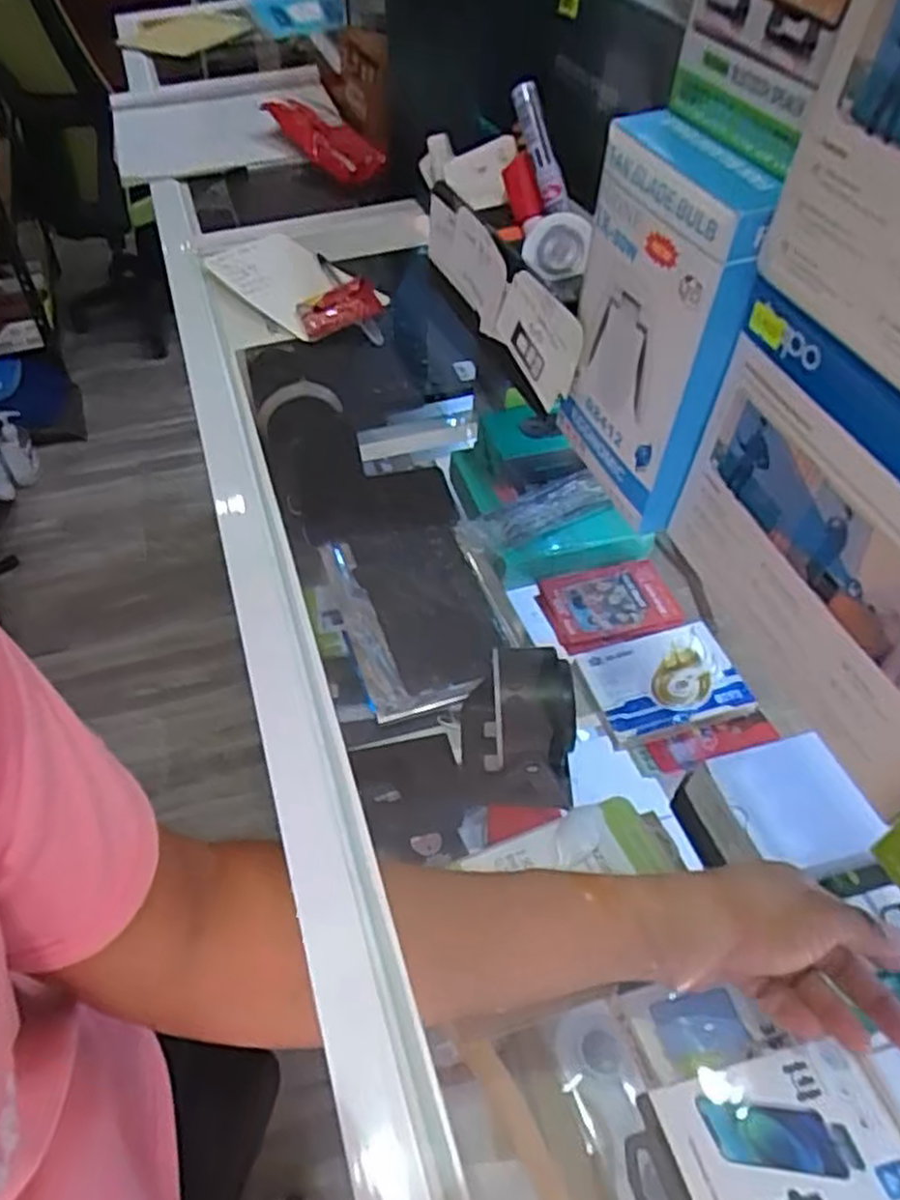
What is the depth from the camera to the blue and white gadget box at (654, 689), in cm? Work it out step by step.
Edge pixels: (595, 704), (734, 665)
Actual span across the view ~ 12.1 cm
Span in pixels = sqrt((734 - 595)**2 + (704 - 665)**2) = 144 px
Focal length ~ 760 px
Distance = focal length * actual span / span in pixels = 760 * 12.1 / 144 = 63.9 cm
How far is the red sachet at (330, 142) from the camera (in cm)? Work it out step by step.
Edge pixels: (268, 100), (374, 178)
Actual span across the view ~ 12.3 cm
Span in pixels = sqrt((374 - 268)**2 + (178 - 100)**2) = 132 px
Distance = focal length * actual span / span in pixels = 760 * 12.3 / 132 = 70.8 cm
